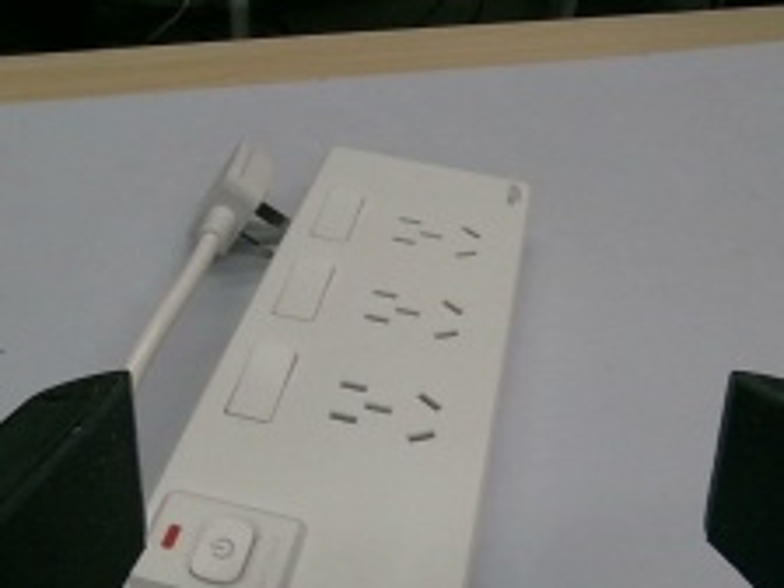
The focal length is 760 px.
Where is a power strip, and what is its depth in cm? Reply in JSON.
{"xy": [302, 568], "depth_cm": 18.7}
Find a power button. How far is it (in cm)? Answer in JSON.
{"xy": [225, 540], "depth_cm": 18.8}
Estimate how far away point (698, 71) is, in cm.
43.1
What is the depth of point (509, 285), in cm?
26.3
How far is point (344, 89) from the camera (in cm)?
38.8
